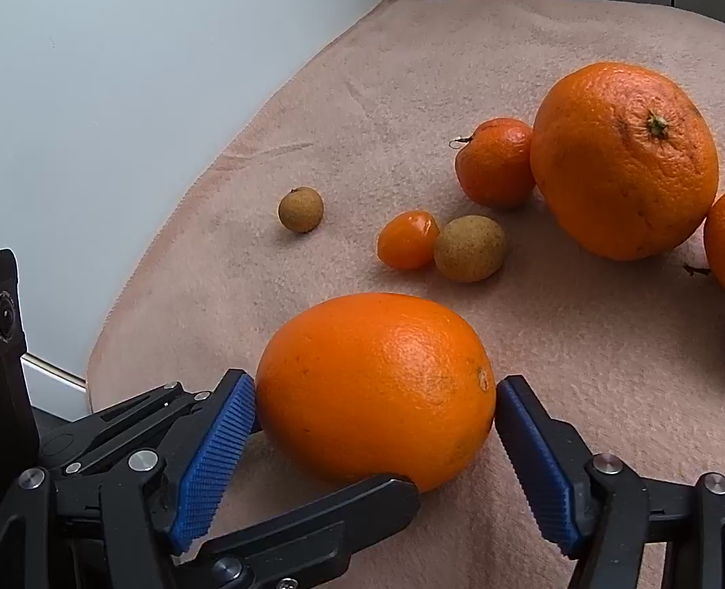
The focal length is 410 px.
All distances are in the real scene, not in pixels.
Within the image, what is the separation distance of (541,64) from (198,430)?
0.247 metres

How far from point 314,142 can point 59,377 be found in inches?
11.46

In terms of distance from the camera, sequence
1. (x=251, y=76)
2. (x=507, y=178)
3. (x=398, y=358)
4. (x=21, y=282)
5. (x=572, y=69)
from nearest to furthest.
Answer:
(x=398, y=358), (x=507, y=178), (x=572, y=69), (x=21, y=282), (x=251, y=76)

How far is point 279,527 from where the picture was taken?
0.080m

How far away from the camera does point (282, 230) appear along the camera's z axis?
0.787 feet

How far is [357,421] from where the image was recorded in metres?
0.096

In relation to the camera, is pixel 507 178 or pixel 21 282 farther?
pixel 21 282

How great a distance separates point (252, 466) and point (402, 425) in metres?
0.106

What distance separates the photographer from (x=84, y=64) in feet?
0.691

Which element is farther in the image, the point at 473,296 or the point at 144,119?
the point at 144,119

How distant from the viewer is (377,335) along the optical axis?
10.2 centimetres

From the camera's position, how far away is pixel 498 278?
159 mm

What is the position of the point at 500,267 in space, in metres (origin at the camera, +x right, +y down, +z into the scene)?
(0.056, -0.010, 0.161)

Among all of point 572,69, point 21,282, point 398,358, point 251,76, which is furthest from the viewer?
point 251,76

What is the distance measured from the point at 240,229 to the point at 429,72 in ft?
0.542

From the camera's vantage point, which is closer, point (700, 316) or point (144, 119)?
point (700, 316)

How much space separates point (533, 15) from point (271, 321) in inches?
10.55

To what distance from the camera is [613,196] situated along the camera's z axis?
10.6cm

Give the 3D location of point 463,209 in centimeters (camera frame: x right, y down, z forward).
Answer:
(4.6, -3.9, 18.3)

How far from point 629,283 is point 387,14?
0.331 metres

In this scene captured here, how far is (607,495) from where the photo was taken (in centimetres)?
6.4

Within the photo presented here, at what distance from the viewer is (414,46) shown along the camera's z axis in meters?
0.275

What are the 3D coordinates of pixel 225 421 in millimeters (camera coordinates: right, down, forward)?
(-34, 32, 95)
